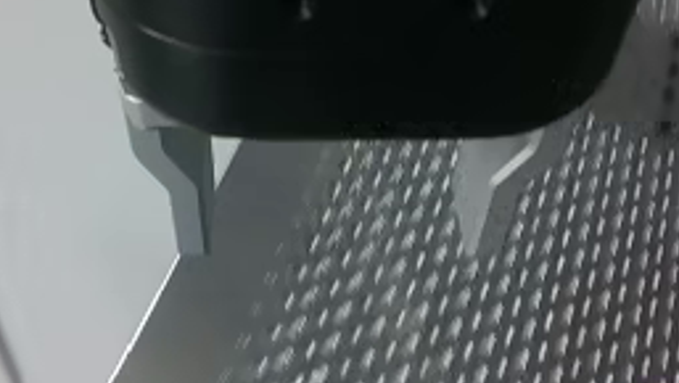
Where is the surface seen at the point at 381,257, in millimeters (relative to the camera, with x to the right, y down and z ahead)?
(24, 38, 461)

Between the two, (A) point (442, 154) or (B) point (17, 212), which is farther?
(A) point (442, 154)

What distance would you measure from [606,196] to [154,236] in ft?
0.956

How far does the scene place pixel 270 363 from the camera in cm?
40.8

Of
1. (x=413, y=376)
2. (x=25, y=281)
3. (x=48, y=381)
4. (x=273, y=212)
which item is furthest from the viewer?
(x=273, y=212)

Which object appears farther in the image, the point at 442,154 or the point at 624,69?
the point at 624,69

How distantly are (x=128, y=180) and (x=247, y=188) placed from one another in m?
0.068

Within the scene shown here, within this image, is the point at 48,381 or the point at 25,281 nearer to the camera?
the point at 48,381

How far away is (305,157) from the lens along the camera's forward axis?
1.587 feet

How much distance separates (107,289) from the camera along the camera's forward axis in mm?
406

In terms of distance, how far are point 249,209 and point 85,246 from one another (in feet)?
0.306

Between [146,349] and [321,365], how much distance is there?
9.0 centimetres

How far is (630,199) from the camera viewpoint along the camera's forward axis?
53.9 centimetres

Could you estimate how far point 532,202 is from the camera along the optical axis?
515mm

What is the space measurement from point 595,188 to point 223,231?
0.816ft

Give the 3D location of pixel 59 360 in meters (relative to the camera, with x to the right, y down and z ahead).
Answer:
(-0.136, 0.082, 0.380)

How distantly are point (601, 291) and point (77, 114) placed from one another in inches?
12.84

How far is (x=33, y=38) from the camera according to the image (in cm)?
48.1

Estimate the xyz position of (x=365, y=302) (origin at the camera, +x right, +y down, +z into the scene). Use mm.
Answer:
(14, 61, 442)

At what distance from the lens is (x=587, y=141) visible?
1.820ft

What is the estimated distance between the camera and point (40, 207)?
422 mm

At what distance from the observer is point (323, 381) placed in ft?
1.347

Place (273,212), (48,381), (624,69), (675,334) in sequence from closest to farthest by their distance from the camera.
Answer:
(48,381), (273,212), (675,334), (624,69)
